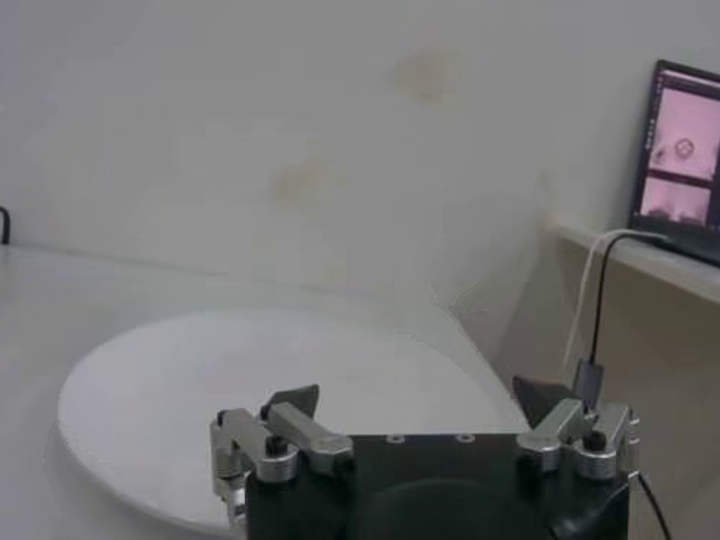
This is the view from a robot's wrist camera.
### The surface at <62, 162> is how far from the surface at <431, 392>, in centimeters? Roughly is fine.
From the surface at <431, 392> to the surface at <62, 162> it is 57 cm.

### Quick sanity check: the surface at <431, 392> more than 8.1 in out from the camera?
yes

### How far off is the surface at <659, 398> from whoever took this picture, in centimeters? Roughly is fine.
The estimated depth of the surface at <659, 398> from the camera is 77 cm.

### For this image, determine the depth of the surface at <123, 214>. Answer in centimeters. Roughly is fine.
The surface at <123, 214> lies at roughly 68 cm from the camera.

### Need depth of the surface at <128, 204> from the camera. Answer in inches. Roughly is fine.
The distance from the camera to the surface at <128, 204> is 27 in.

